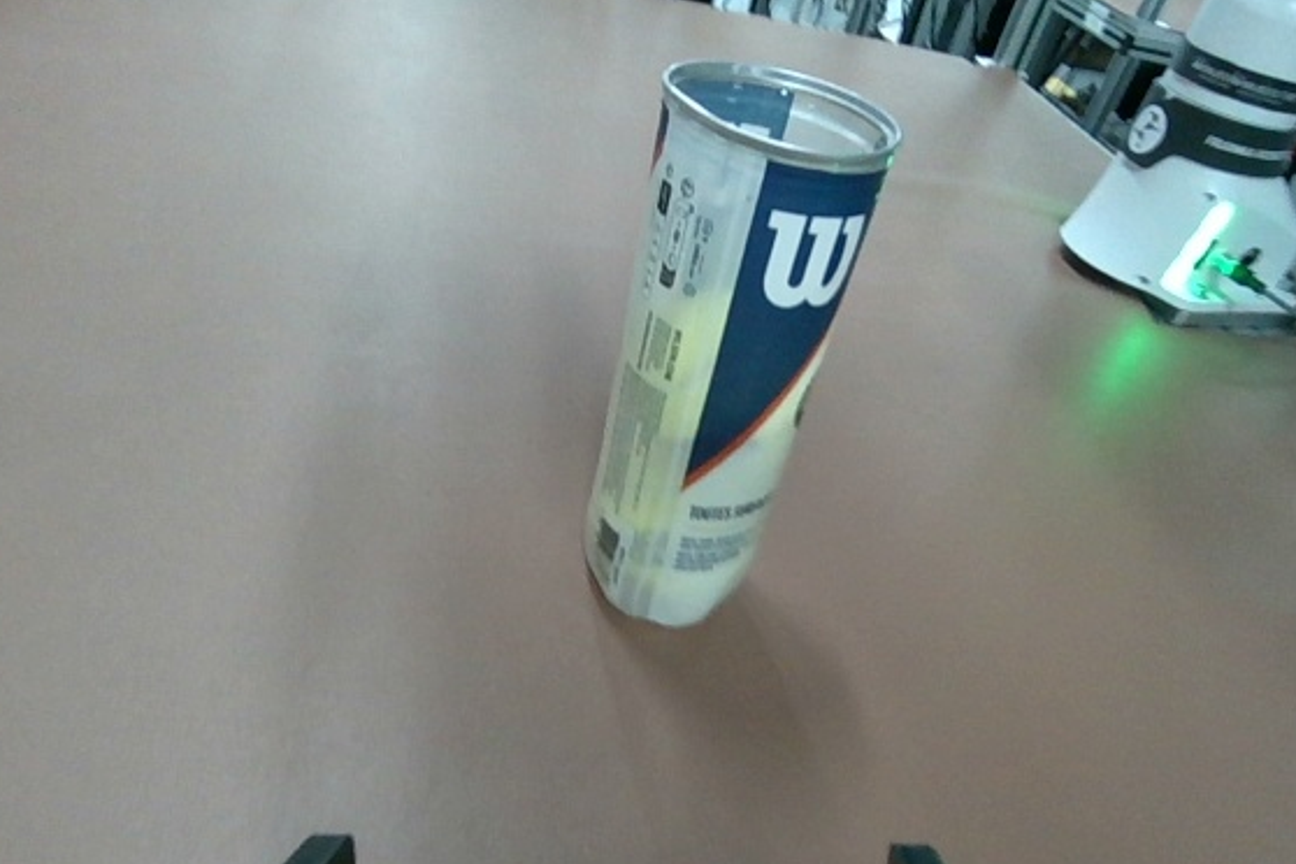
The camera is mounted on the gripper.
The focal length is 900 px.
### Looking at the picture, what's the actual width of the can? Measure in mm.
70 mm

### Longest visible extent of the can? Measure in mm.
214 mm

### Depth reading at the can? Measure in mm.
264 mm

